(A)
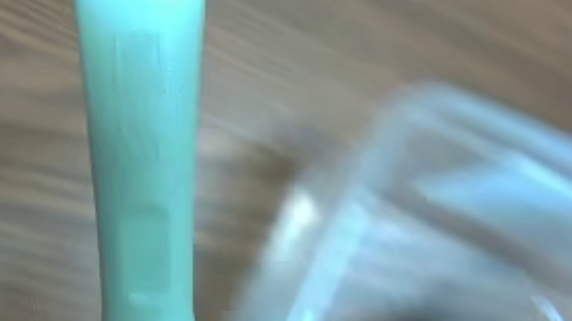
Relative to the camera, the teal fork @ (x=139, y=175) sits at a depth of 7.7 cm.
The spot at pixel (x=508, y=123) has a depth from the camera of 33.0 cm.
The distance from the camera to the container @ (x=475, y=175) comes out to 32.1 cm.
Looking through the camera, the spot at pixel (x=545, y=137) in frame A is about 33.5 cm away.
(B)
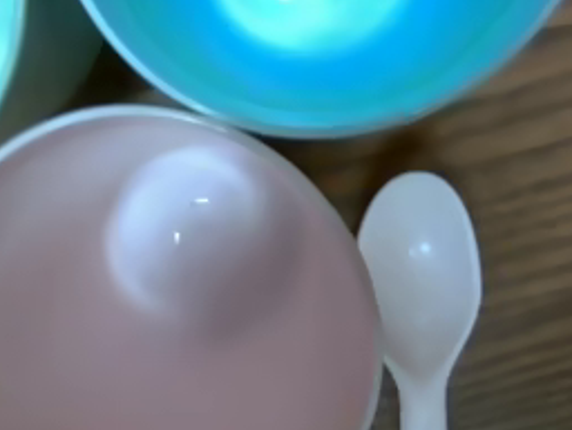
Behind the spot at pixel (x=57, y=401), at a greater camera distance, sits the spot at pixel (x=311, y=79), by 4.6 cm.
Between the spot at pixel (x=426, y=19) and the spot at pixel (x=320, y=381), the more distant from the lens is the spot at pixel (x=426, y=19).
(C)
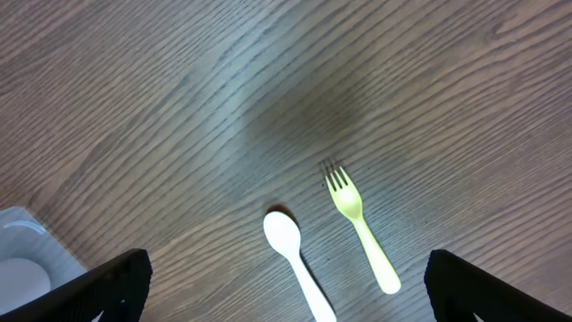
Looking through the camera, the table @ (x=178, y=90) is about 25.9 cm away.
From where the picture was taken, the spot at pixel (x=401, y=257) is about 30.5 cm away.
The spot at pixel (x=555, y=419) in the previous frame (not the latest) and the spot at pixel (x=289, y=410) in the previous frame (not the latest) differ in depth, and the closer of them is the spot at pixel (x=289, y=410) in the previous frame (not the latest).
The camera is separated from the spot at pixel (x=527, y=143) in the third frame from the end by 33.2 cm.
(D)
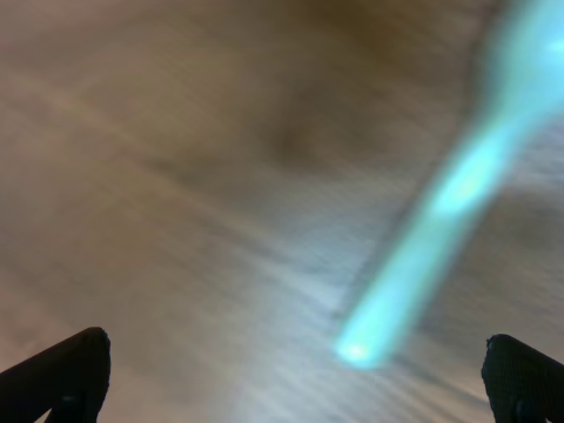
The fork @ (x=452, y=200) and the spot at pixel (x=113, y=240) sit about 14.6 cm from each other.
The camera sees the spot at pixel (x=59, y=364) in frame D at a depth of 7.8 cm.
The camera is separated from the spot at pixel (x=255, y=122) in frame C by 26.6 cm.
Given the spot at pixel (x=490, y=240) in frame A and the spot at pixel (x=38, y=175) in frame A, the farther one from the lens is the spot at pixel (x=490, y=240) in frame A.
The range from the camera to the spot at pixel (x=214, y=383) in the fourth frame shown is 18.6 cm.
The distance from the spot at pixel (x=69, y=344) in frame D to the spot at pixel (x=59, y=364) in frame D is 0.6 cm.
